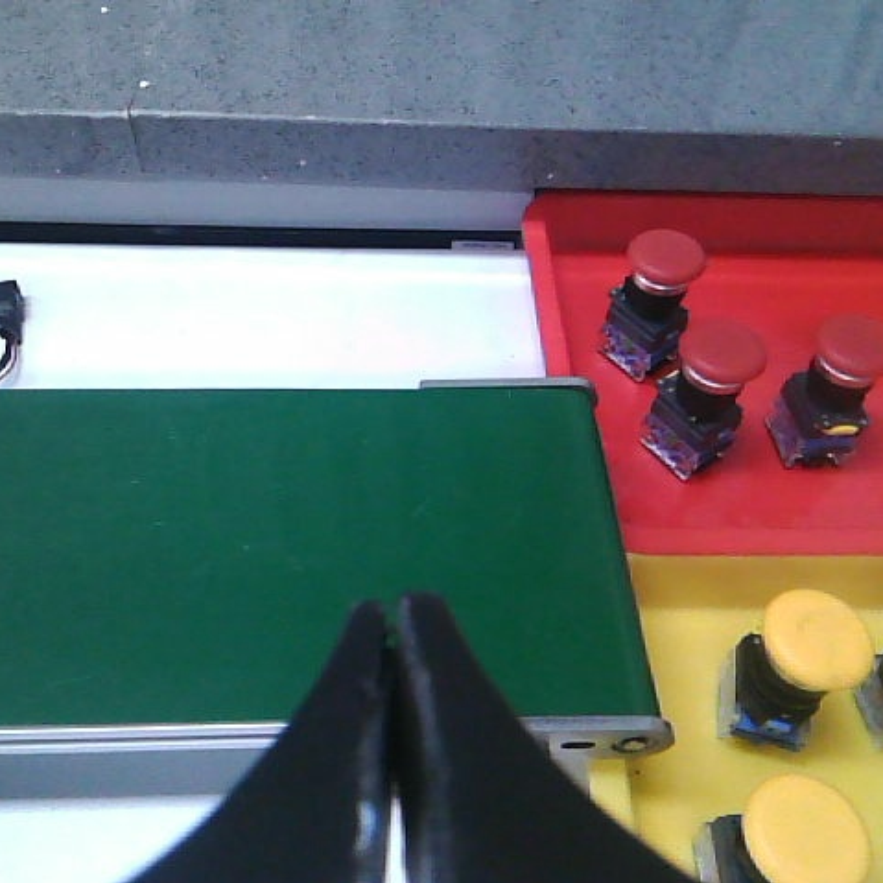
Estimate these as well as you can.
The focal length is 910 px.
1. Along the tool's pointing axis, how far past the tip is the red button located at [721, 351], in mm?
Approx. 292 mm.
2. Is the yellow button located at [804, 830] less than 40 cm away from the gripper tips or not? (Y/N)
Y
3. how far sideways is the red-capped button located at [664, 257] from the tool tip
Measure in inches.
It comes to 5.0 in to the right.
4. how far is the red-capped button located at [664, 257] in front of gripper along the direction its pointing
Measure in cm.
Roughly 34.7 cm ahead of the tips.
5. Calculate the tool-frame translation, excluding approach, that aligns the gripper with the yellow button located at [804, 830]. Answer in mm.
Move 121 mm to the right and 143 mm down.
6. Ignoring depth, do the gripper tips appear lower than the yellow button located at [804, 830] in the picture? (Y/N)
N.
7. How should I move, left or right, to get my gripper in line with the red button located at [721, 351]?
The red button located at [721, 351]? right.
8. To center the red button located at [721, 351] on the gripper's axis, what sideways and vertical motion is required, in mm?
To line the gripper up with the red button located at [721, 351] in its own frame, it should move 141 mm to the right and 42 mm down.
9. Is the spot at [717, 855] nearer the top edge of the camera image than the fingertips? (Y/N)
N.
